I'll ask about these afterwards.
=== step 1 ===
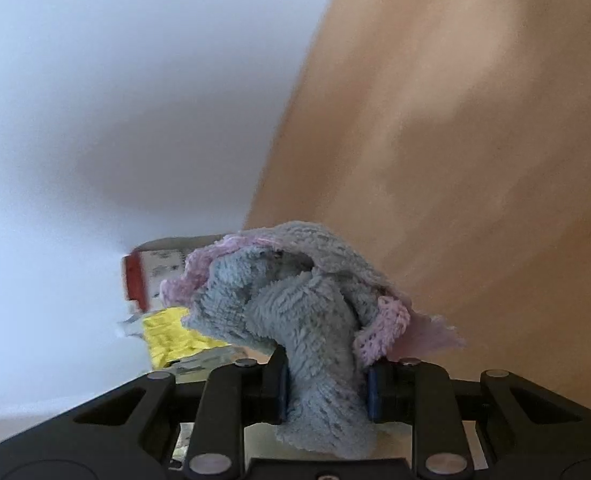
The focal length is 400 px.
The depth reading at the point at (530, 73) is 6.1 inches.
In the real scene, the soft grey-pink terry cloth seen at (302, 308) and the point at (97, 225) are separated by 17.6 inches, point to point.
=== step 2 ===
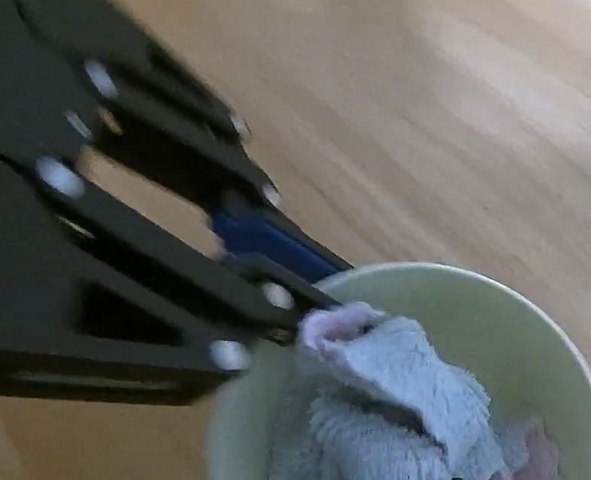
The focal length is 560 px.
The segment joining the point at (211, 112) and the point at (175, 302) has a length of 2.5 inches.
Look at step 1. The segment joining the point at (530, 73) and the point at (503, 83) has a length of 0.7 inches.
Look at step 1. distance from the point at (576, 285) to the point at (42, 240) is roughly 21.9 inches
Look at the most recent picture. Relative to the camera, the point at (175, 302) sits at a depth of 4.6 inches.
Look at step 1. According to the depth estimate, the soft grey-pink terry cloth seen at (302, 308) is 4.3 inches from the camera.
